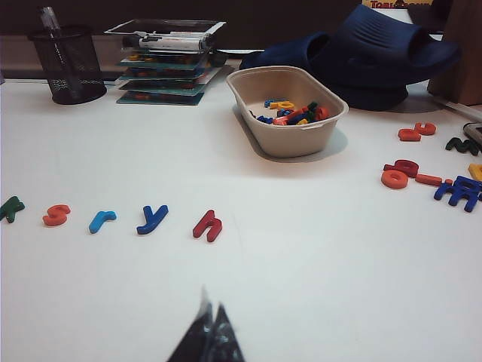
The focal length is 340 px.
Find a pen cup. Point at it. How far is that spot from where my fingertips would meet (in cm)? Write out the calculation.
Where the fingertips would meet: at (213, 313), depth ≈ 9.6 cm
Pen cup: at (65, 53), depth ≈ 49.9 cm
Forward = object depth - fingertip depth = 49.9 - 9.6 = 40.3 cm
Right of the fingertips ≈ -25.1 cm
Down from the fingertips ≈ -22.1 cm
Distance = sqrt(forward^2 + right^2 + down^2) = sqrt(40.3^2 + (-25.1)^2 + (-22.1)^2) = 52.4 cm
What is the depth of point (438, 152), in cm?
38.8
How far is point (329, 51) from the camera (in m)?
0.468
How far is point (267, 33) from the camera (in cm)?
64.0
